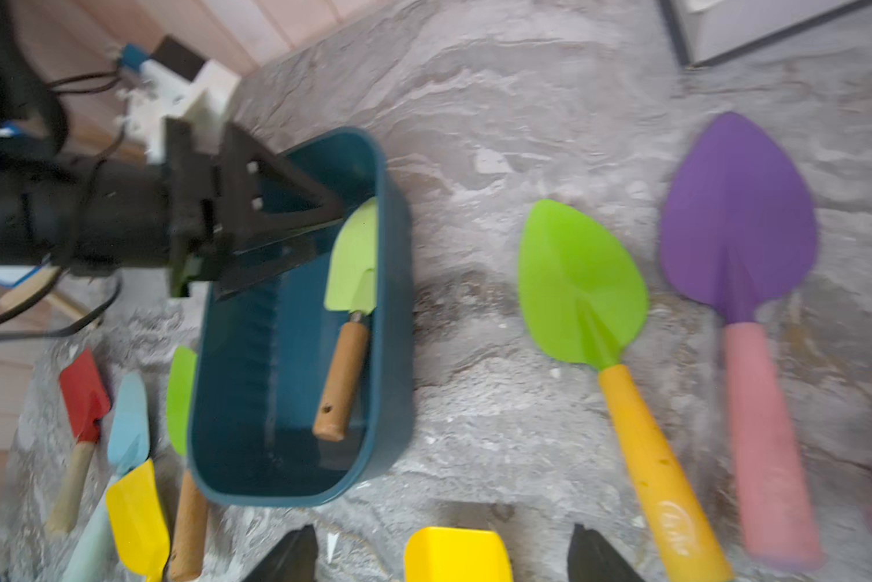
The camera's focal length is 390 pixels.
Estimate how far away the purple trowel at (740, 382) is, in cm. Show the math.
Actual size ≈ 21.4 cm
Opposite edges: (735, 113), (744, 547)
Size in the image = √((744 - 735)² + (547 - 113)²) = 434 px
Distance = focal length × actual size / size in the image = 390 × 21.4 / 434 = 19.2 cm
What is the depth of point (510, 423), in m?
0.252
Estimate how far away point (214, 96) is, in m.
0.247
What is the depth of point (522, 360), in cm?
26.0
